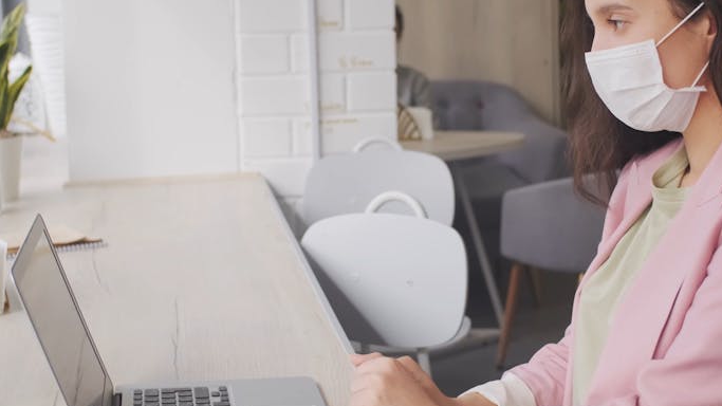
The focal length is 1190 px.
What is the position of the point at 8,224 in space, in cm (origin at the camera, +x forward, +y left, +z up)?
(250, 73, -4)

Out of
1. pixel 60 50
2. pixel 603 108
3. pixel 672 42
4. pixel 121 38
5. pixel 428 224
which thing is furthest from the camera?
pixel 60 50

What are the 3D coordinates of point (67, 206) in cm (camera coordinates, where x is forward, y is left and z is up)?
(272, 67, -1)

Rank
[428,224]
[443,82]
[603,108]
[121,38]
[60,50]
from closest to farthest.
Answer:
[603,108] < [428,224] < [121,38] < [60,50] < [443,82]

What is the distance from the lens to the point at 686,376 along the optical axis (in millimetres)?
1151

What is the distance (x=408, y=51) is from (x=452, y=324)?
161 inches

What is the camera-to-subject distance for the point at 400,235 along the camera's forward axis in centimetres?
211

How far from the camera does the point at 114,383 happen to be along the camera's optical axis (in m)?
1.40

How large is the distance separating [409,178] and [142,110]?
2.33 feet

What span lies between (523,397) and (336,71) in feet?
5.44

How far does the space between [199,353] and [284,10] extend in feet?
5.28

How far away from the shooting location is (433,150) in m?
4.04

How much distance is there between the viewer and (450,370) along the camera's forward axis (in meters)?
3.90

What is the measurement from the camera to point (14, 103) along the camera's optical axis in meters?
2.81

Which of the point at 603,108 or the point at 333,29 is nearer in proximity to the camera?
the point at 603,108

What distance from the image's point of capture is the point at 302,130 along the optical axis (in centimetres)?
306

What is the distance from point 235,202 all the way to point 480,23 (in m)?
3.53

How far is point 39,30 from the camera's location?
14.1ft

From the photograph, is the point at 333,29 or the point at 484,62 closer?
the point at 333,29

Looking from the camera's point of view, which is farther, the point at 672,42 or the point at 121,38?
the point at 121,38

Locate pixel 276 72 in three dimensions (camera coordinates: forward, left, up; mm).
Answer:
(3014, 213, 330)

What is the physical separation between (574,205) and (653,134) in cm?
218

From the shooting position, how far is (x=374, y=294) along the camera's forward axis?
2.13 meters
